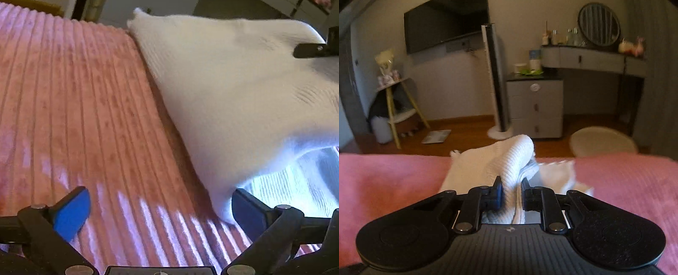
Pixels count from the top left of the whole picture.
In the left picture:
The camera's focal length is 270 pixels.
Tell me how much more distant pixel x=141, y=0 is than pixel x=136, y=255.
966 millimeters.

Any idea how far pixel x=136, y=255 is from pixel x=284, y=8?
1470 millimeters.

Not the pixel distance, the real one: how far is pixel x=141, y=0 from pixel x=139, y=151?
1097 millimeters.

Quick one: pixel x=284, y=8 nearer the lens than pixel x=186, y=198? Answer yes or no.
No.

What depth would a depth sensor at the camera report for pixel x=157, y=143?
208 millimeters.

